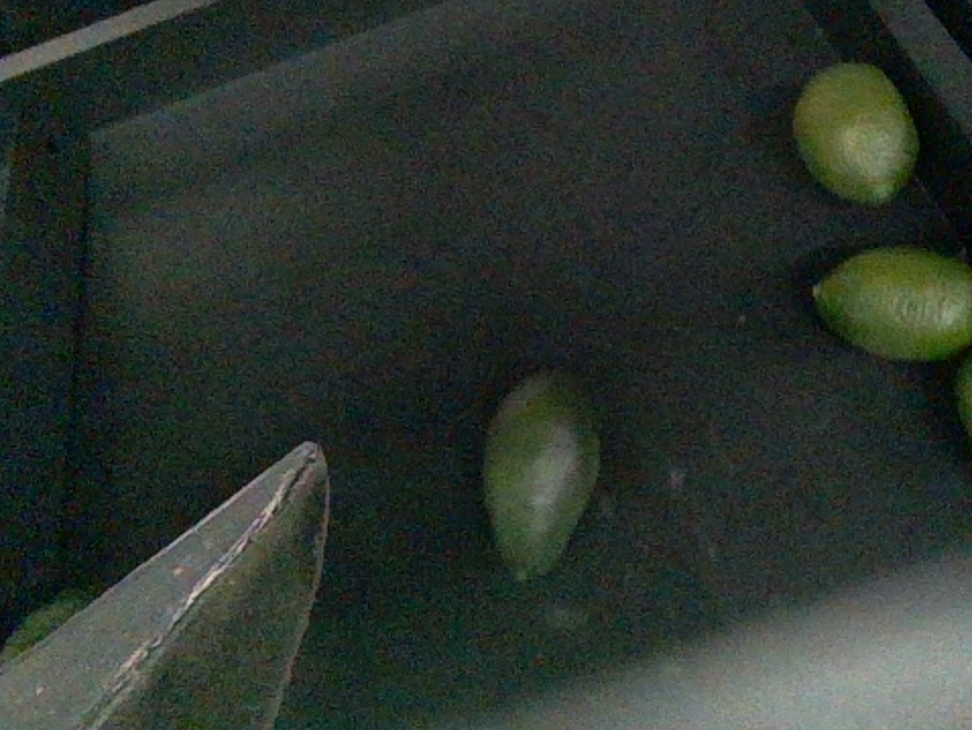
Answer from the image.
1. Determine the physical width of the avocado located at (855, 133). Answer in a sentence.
That'd be about 62 mm.
